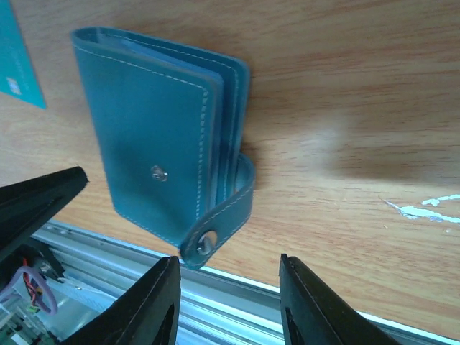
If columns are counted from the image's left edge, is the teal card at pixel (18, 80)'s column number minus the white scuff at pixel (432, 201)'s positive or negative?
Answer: negative
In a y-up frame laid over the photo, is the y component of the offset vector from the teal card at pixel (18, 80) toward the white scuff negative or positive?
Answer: negative
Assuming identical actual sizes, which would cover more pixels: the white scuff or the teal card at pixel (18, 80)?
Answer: the white scuff
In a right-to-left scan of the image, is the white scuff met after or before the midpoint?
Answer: before
